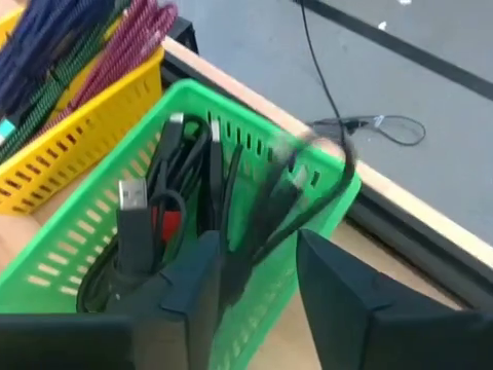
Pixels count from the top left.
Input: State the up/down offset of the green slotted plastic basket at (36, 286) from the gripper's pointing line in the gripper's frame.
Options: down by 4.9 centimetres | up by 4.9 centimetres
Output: down by 4.9 centimetres
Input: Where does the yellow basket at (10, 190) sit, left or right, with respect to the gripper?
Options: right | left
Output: left
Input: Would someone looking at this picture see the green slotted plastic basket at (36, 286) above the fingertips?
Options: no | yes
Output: no
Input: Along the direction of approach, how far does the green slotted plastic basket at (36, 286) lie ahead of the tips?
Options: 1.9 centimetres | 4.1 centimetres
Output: 4.1 centimetres
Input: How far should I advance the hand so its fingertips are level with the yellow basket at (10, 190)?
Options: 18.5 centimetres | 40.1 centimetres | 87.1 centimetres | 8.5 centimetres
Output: 8.5 centimetres
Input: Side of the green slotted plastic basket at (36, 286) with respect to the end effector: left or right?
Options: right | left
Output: left
